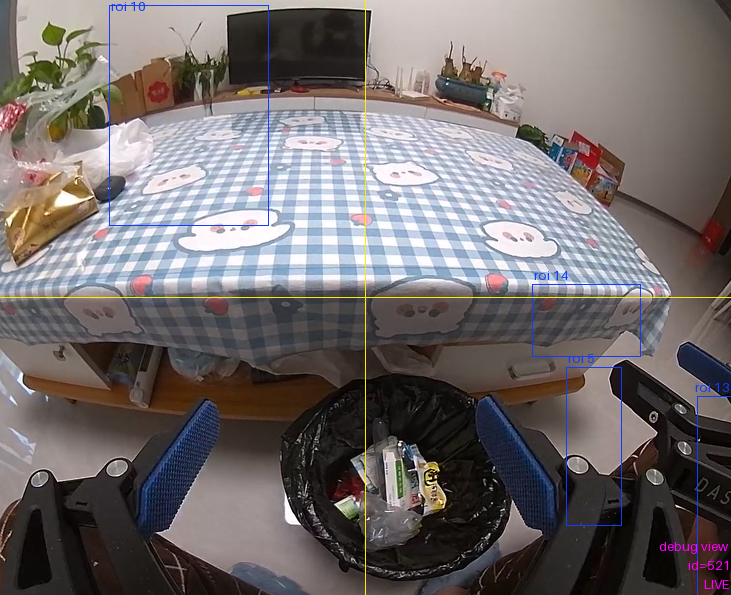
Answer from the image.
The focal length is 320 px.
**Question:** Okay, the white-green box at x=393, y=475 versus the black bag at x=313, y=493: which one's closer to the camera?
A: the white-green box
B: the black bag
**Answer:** B

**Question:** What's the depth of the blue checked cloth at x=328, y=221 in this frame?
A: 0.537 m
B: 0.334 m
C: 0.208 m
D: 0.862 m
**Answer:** B

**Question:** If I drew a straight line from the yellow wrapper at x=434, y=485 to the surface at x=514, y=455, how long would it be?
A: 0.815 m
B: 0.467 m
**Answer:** B

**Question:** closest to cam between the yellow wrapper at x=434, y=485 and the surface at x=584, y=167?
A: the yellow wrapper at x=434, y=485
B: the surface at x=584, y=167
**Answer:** A

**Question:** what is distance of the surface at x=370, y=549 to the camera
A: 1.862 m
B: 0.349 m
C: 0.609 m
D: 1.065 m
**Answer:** B

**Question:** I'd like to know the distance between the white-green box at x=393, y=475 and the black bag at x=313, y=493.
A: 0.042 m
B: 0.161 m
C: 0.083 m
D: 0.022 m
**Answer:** B

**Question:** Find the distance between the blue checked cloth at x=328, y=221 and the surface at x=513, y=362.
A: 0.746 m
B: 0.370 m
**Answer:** B

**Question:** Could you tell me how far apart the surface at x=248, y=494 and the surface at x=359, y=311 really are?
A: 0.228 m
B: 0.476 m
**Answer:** B

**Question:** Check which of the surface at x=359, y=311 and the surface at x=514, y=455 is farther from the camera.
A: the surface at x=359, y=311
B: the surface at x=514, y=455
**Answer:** A

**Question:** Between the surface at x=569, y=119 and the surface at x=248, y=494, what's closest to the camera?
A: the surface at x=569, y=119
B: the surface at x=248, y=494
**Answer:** B

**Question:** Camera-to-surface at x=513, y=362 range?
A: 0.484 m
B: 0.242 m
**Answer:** A

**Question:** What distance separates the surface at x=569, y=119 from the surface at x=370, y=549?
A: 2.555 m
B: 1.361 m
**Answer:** A

